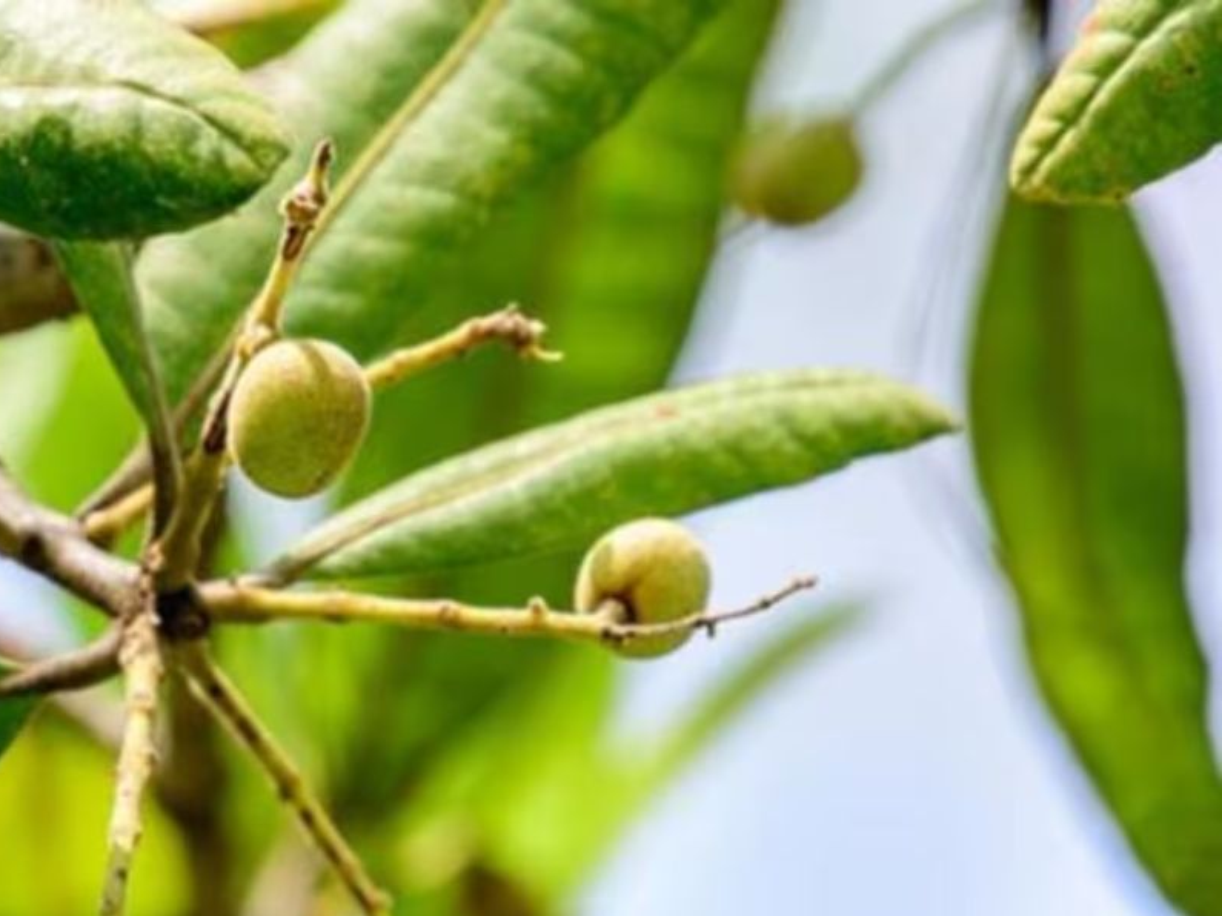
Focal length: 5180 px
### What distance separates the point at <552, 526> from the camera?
0.667 m, roughly.

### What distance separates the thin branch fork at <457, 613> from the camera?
0.623 m, roughly.

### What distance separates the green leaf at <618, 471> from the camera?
0.666 m, roughly.

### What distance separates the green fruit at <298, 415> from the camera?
0.589 m, roughly.

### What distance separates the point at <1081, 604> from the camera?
0.897 m, roughly.

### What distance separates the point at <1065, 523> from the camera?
0.908 m, roughly.

